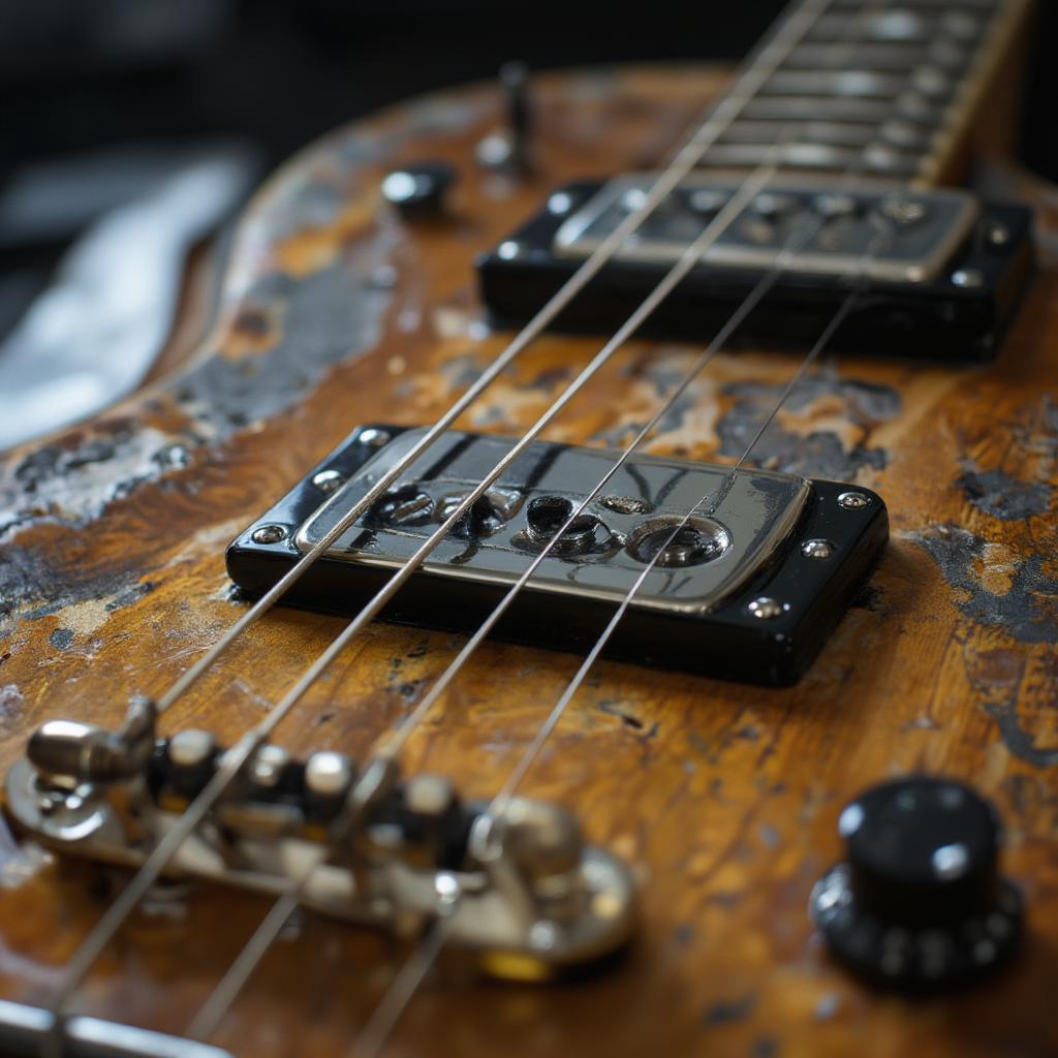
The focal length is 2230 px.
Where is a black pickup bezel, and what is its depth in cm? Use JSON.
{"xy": [586, 620], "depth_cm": 31.1}
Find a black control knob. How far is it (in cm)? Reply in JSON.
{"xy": [920, 888], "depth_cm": 25.1}
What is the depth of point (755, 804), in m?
0.284
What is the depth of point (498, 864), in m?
0.260
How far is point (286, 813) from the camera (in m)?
0.271
